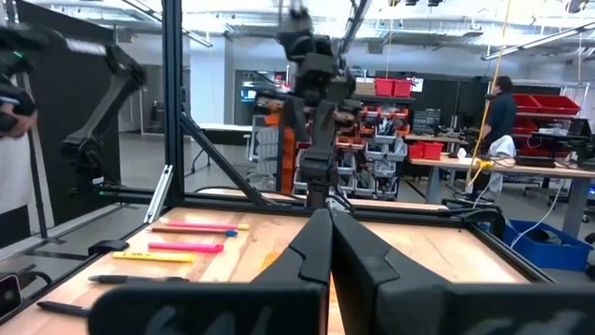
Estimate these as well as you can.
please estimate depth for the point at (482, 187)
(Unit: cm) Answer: 314.8 cm
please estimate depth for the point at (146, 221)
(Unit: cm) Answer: 65.6 cm
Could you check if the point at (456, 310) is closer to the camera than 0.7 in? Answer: No
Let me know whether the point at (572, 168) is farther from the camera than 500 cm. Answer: No
